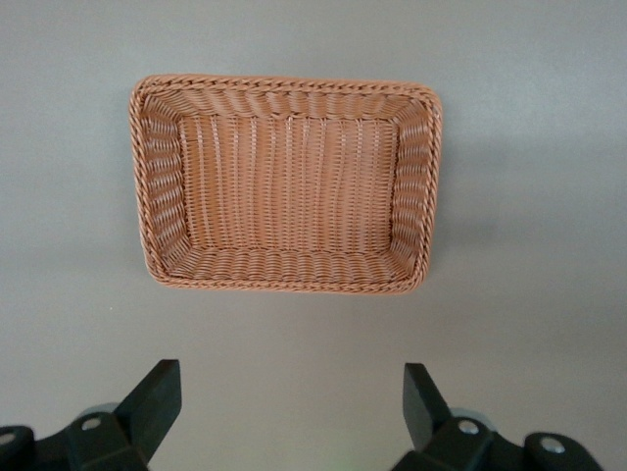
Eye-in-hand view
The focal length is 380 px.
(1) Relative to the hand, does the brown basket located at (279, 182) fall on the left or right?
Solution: left
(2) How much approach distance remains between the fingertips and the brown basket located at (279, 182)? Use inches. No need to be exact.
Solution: Approximately 13 inches.
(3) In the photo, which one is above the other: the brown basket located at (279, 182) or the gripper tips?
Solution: The brown basket located at (279, 182).
